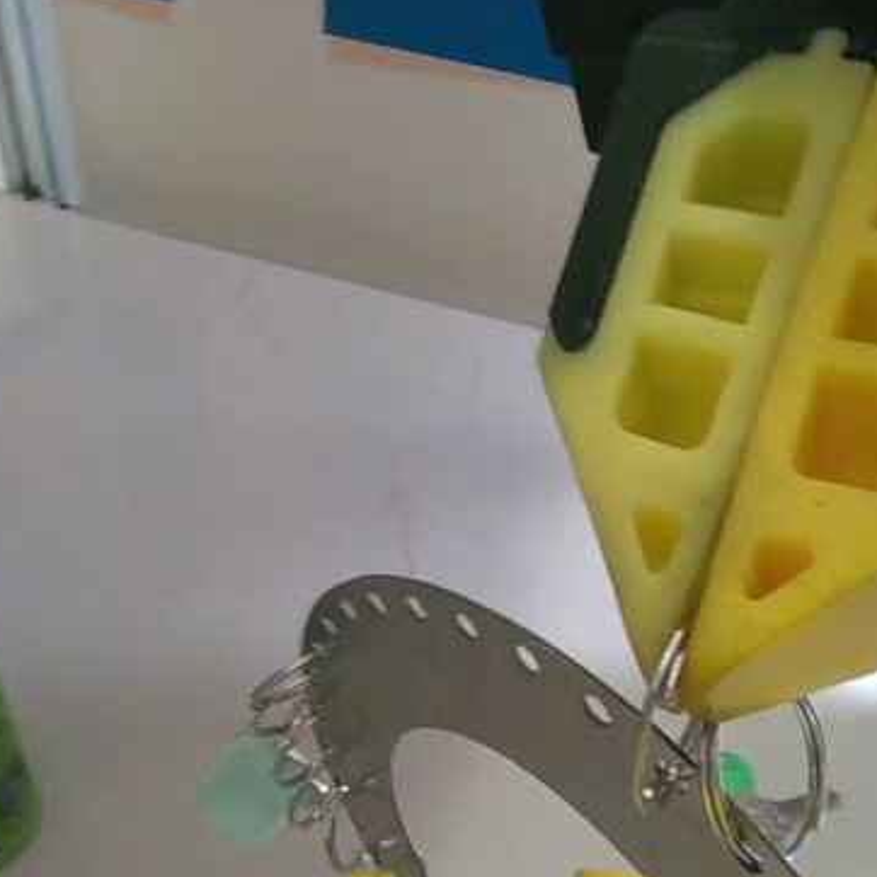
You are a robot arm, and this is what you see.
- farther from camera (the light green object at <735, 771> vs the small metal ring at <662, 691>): The light green object
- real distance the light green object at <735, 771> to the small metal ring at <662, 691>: 0.30 meters
